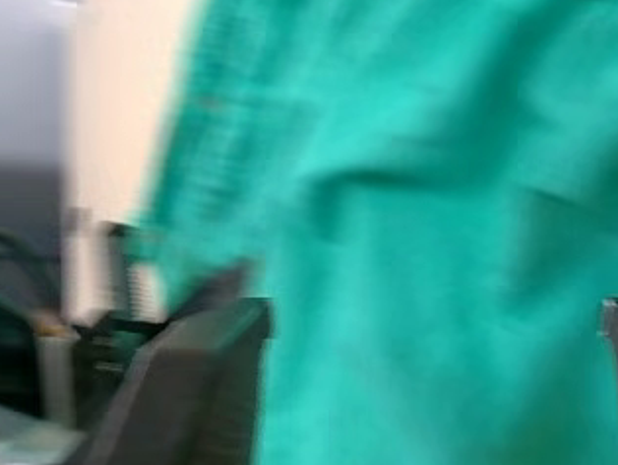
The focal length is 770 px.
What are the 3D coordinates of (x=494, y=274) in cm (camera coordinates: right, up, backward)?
(3.4, -0.8, -13.7)

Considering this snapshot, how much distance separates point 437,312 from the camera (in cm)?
14.9

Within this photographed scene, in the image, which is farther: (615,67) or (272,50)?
(272,50)

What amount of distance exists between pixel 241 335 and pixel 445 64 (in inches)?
3.22

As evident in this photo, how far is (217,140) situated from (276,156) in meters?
0.04

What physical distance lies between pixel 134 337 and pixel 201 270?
0.118ft

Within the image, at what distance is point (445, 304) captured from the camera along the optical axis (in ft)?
0.49

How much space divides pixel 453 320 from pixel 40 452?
0.19 meters

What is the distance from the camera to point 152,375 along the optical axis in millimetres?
75

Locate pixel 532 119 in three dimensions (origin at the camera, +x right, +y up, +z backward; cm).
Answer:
(3.9, 2.0, -13.1)

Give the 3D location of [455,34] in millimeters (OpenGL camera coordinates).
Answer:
(29, 38, -148)

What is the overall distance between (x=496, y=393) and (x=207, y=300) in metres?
0.16

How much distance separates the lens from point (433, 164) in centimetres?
14.9

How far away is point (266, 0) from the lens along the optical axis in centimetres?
23.2

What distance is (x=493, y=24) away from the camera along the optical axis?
0.442ft

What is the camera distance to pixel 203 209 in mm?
288

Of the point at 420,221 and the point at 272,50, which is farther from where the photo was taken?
the point at 272,50

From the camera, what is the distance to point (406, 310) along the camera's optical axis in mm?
152

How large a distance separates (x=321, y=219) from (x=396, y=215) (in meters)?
0.03

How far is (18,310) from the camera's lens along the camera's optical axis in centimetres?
27.1
